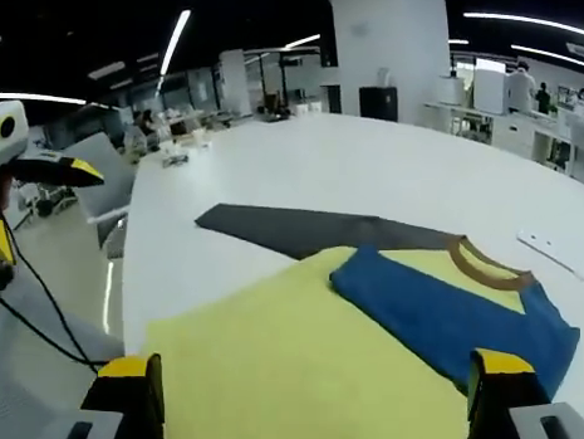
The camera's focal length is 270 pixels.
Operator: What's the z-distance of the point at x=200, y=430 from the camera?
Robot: 16.6 cm
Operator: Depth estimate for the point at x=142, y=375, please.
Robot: 6.8 cm
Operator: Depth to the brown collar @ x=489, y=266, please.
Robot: 27.9 cm
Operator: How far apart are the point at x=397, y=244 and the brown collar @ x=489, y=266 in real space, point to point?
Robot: 13.8 cm
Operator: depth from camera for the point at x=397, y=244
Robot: 35.8 cm
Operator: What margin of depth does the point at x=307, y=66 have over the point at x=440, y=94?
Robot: 355.8 cm
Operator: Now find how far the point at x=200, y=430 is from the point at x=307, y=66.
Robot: 671.8 cm
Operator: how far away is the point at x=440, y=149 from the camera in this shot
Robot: 74.7 cm
